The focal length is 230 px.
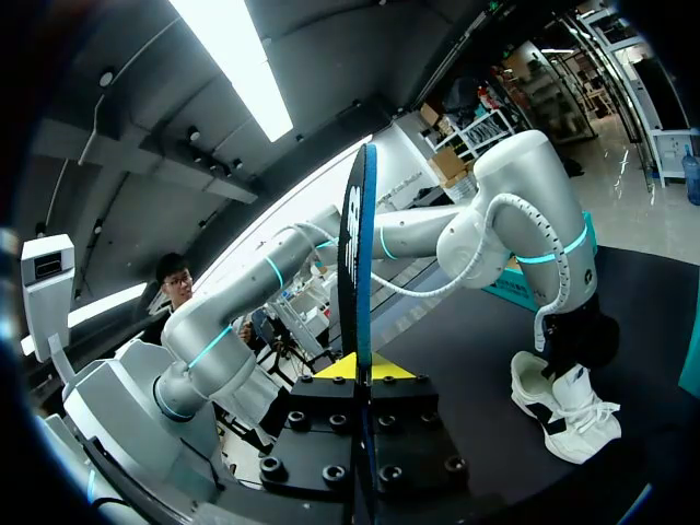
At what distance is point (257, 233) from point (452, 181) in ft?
12.718

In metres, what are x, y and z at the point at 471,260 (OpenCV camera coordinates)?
(0.127, -0.010, 0.254)

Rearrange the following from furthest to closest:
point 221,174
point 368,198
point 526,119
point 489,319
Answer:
point 221,174 → point 526,119 → point 489,319 → point 368,198

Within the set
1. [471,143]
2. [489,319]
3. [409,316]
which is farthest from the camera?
[471,143]

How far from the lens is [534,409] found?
10.41 inches

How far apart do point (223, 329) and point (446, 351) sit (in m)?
0.600

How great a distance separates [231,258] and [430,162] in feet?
14.237

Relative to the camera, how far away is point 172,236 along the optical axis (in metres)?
3.440

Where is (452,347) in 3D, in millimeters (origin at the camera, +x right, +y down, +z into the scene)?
(266, 238, 641)

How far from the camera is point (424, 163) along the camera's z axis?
4459 mm

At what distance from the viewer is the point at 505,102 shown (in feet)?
6.669

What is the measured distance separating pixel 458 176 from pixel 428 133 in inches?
107.29

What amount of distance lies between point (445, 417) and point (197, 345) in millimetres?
549

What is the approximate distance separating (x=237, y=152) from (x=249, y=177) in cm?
115.5

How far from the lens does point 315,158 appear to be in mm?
4348

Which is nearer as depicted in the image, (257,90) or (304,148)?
(257,90)

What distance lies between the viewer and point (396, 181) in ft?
14.770

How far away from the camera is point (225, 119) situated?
6.830 ft

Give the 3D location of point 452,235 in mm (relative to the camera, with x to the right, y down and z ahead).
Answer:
(107, -42, 268)

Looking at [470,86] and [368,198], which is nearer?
[368,198]

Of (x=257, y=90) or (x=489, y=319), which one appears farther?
(x=257, y=90)

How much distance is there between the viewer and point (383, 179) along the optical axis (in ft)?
14.733

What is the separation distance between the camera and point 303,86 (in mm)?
2599
